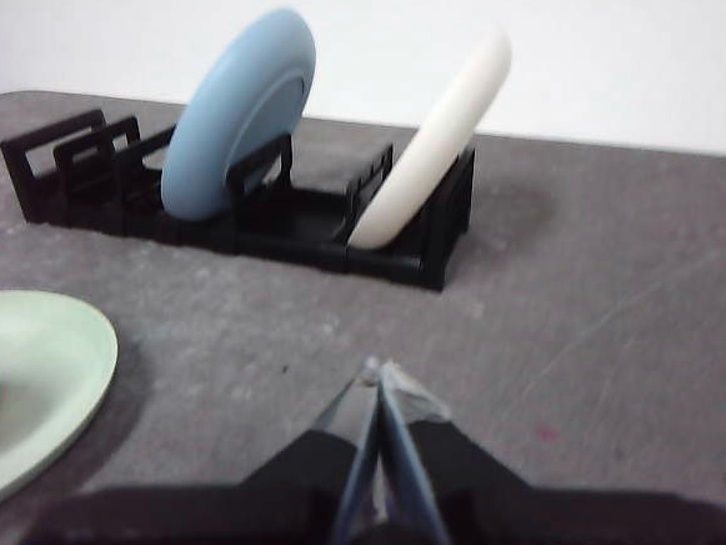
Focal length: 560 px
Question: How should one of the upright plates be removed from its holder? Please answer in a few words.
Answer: Grip the rim and lift upward.

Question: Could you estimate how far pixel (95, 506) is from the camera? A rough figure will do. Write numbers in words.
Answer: Six centimetres

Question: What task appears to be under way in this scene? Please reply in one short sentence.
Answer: The gripper appears to be used for placing plates in a rack.

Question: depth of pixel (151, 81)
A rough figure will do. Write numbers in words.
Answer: Eighty-eight centimetres

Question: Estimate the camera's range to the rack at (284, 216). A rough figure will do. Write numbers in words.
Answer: Fifty-four centimetres

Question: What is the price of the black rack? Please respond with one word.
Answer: Unknown

